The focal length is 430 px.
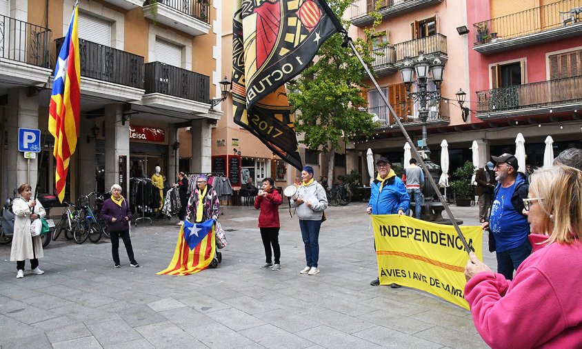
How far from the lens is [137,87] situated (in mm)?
15328

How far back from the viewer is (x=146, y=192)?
15.9 m

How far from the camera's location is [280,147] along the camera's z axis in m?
5.56

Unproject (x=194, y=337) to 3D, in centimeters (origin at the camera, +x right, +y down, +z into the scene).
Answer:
(-101, 171, 447)

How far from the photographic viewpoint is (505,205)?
15.2 feet

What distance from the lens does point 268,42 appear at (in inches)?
201

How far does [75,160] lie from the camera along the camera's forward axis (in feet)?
57.1

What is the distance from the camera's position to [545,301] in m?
1.52

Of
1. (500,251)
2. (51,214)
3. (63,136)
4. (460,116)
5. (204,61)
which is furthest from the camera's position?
(460,116)

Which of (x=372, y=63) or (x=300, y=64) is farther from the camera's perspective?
(x=372, y=63)

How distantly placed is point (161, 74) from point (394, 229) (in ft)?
41.4

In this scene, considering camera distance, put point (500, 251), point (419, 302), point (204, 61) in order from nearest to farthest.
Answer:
point (500, 251)
point (419, 302)
point (204, 61)

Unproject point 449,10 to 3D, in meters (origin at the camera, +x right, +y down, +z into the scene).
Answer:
(9.27, -9.64, 24.98)

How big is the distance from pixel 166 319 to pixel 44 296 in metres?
2.51

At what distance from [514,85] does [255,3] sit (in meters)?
21.1

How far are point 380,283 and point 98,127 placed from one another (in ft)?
49.1

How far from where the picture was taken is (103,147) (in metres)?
18.3

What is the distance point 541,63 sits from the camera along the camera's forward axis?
21.6 m

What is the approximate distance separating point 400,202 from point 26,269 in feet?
23.6

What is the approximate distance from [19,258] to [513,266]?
7817mm

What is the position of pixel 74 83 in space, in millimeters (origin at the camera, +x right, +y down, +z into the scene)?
(-3935, -1658, 7738)

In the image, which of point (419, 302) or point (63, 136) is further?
point (63, 136)

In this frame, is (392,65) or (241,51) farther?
(392,65)
